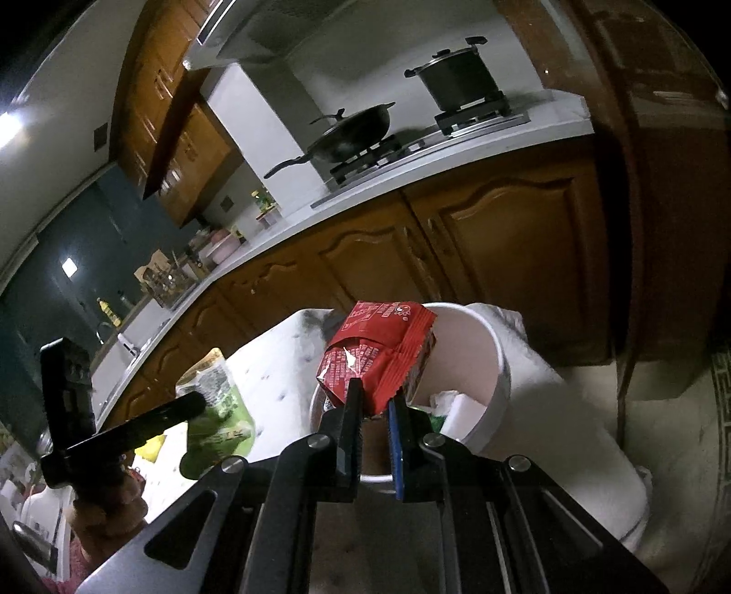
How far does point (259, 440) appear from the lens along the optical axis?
32.0 cm

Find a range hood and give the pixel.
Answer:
(256, 32)

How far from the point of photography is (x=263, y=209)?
153.9 centimetres

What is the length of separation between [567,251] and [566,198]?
134 millimetres

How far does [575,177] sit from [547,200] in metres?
0.086

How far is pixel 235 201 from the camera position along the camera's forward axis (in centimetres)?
172.9

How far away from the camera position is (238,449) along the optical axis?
0.576 ft

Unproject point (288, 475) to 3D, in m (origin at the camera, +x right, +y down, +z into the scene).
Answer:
(-0.022, 0.044, 0.065)

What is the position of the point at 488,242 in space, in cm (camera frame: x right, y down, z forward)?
(27.9, -16.8, 61.6)

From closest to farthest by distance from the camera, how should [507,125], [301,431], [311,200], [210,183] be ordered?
[301,431], [507,125], [311,200], [210,183]

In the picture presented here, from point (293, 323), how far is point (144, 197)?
2109 millimetres

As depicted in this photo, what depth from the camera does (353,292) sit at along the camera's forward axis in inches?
38.71

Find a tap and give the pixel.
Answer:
(98, 336)

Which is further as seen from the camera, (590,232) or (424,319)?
(590,232)

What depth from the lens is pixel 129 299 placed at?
4.874 ft

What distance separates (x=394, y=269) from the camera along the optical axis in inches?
32.11

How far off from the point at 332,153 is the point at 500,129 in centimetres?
59.3

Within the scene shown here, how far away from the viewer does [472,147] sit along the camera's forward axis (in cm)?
45.2

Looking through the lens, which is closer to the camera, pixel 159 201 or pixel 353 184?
pixel 353 184
